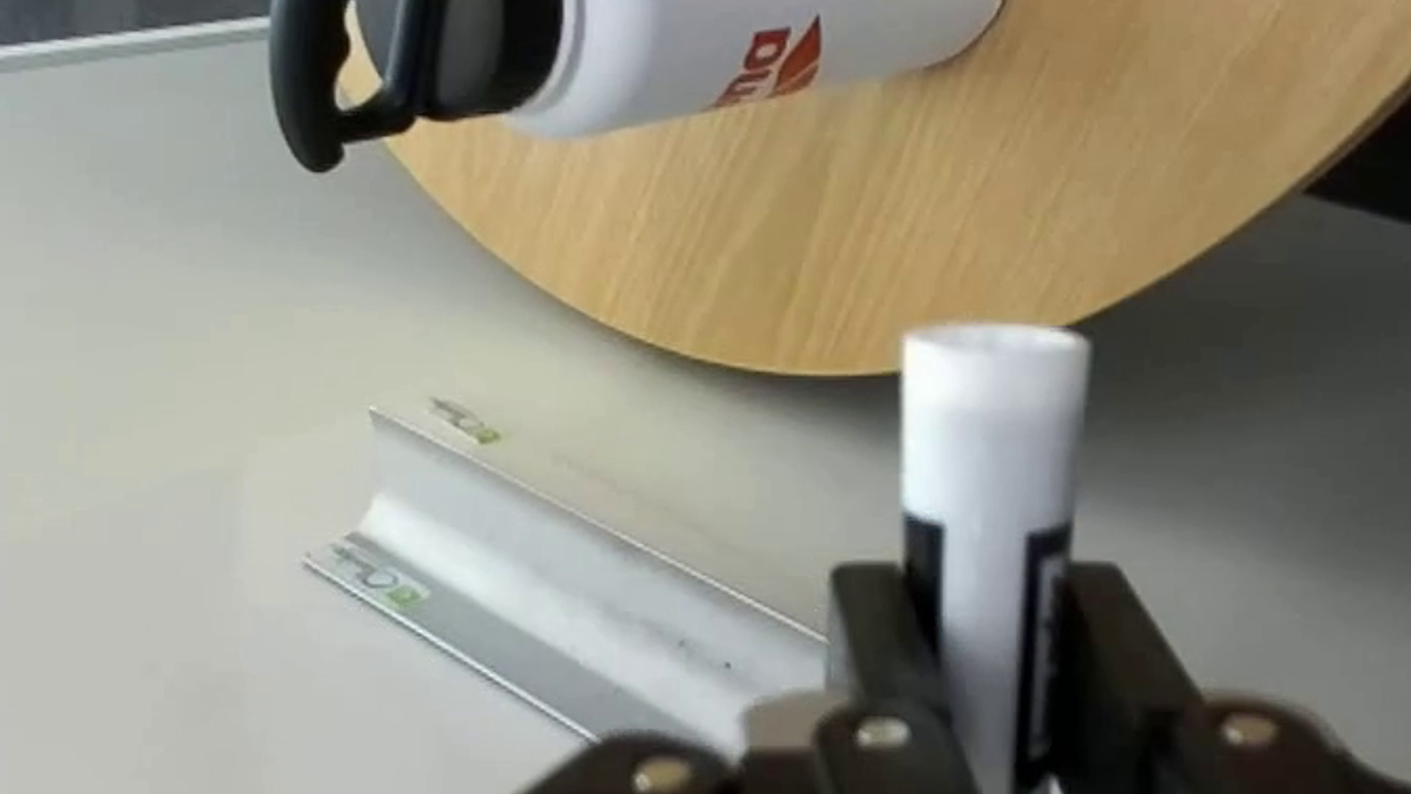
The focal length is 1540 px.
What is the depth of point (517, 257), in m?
0.780
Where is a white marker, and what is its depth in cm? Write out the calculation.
Location: (992, 374)
Edge pixels: (908, 582), (1056, 592)
Apparent size = sqrt((1056 - 908)^2 + (592 - 582)^2) = 148 px
True size ≈ 1.5 cm
Distance = focal length * true size / apparent size = 1540 * 1.5 / 148 = 15.6 cm
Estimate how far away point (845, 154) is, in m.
0.638
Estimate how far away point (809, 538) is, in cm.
60.3
